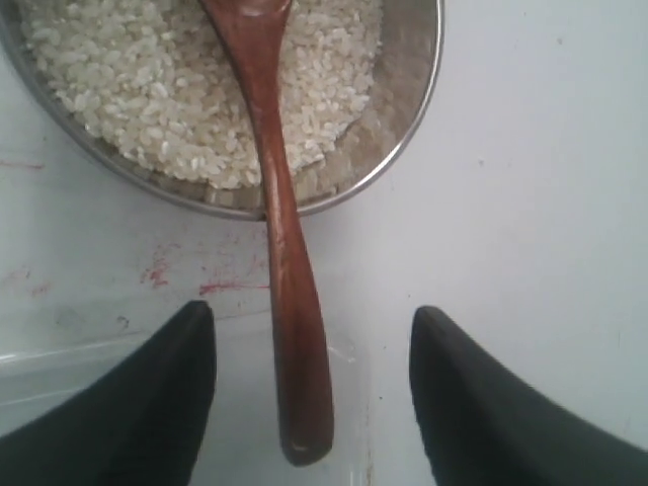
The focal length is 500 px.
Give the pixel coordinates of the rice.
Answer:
[132,91]

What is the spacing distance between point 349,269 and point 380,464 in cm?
10.4

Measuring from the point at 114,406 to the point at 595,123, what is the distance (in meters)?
0.381

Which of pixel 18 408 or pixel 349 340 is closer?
pixel 18 408

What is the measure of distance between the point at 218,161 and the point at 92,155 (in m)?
0.046

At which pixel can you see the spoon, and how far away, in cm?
[288, 303], 14.0 cm

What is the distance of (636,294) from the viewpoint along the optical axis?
0.388 meters

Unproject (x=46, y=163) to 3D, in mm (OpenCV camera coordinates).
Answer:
(-101, -20, 184)

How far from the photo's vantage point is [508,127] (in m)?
0.316

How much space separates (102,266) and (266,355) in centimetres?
8.2

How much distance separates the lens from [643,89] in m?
0.399

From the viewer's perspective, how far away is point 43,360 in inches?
7.20

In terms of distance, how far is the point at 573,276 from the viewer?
0.349 meters

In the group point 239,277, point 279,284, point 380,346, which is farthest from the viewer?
point 380,346

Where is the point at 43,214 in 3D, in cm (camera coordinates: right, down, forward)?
(-10.2, -0.2, 18.3)

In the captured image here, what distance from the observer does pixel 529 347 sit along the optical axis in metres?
0.324

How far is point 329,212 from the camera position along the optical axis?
0.247m

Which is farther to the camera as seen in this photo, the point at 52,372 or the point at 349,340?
the point at 349,340

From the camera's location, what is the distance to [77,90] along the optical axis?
0.479 ft
